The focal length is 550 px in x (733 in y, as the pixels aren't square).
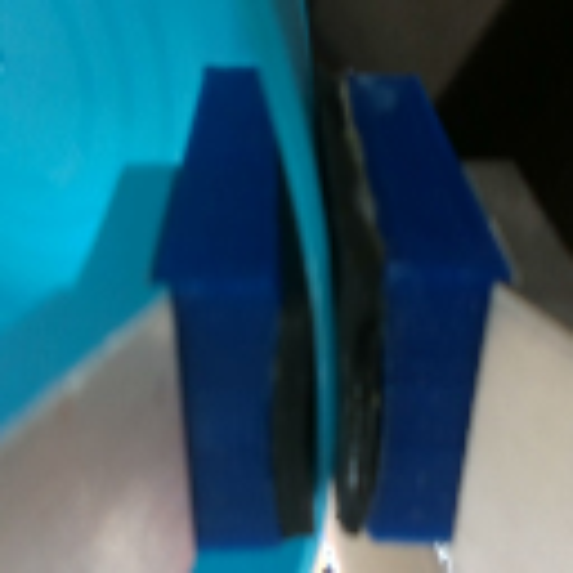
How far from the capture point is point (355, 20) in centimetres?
59.1

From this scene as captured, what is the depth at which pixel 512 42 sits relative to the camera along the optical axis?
613 millimetres

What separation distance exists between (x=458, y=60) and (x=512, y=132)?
0.10 meters

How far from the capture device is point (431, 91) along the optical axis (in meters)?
0.62

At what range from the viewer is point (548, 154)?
2.134ft

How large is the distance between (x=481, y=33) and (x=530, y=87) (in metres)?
0.08

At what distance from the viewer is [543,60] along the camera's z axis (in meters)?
0.62

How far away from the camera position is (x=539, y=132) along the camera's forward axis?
648mm

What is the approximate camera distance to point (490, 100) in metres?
0.63

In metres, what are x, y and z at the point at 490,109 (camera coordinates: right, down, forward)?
(0.231, -0.150, 0.635)

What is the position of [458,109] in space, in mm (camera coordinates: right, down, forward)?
(195, -150, 632)

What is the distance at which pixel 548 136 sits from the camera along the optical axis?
64.5cm

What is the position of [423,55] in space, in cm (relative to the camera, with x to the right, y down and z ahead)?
(14.8, -18.7, 60.6)

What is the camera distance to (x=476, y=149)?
65.0 centimetres
